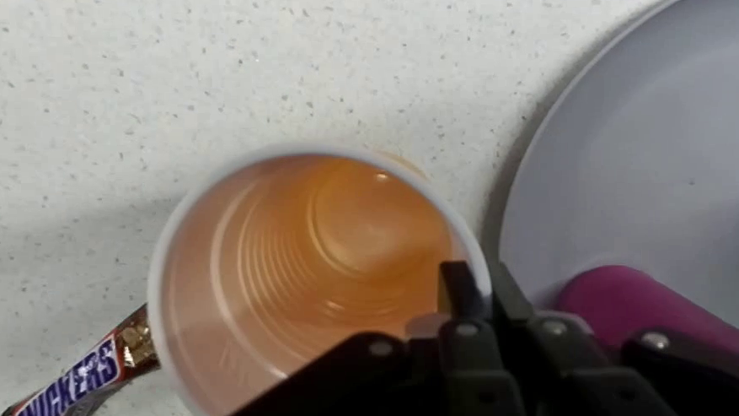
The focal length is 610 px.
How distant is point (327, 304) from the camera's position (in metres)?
0.23

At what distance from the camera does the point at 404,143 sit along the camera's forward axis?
11.93 inches

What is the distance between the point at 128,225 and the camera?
1.007ft

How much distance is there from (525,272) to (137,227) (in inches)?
7.82

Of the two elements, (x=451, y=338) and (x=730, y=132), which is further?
(x=730, y=132)

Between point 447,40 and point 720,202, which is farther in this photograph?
point 720,202

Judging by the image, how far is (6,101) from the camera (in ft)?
0.94

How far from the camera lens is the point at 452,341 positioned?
12.0 cm

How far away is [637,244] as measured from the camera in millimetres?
322

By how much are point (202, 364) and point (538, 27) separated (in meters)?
0.21

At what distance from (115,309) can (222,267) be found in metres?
0.15

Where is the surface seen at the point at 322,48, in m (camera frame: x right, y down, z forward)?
(-0.022, -0.073, 0.288)

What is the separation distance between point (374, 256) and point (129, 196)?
0.440 feet

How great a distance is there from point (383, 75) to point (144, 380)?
0.21 m

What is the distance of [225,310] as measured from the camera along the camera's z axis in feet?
0.66

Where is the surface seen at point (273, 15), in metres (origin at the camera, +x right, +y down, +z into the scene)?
(-0.044, -0.087, 0.282)

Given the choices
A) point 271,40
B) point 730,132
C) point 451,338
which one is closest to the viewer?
point 451,338

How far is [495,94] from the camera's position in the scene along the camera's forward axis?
299 mm

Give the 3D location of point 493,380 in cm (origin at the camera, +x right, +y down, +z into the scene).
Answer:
(2.0, 2.8, 9.8)

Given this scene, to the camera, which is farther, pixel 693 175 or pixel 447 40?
pixel 693 175

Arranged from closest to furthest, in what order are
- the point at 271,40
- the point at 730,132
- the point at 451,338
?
the point at 451,338 → the point at 271,40 → the point at 730,132

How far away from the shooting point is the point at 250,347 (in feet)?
0.67

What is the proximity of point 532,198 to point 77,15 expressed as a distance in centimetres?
22.7
